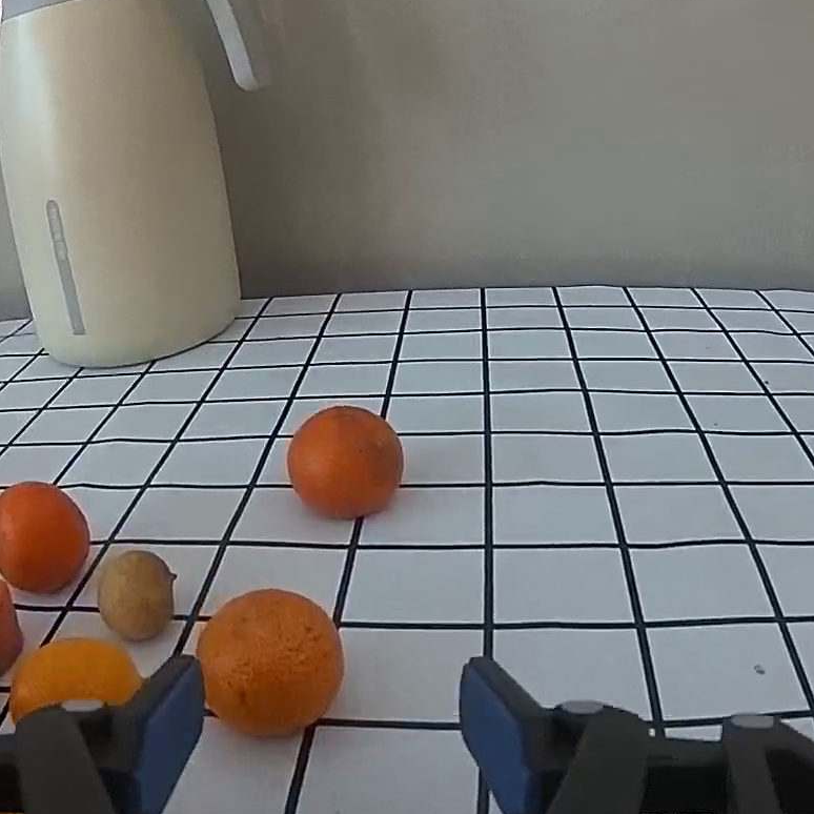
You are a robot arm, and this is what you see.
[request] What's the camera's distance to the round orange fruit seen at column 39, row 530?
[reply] The round orange fruit seen at column 39, row 530 lies at roughly 9.8 inches from the camera.
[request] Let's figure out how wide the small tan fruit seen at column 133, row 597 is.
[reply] The small tan fruit seen at column 133, row 597 is approximately 0.9 inches in width.
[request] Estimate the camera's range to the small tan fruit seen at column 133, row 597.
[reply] From the lens, the small tan fruit seen at column 133, row 597 is about 9.0 inches away.
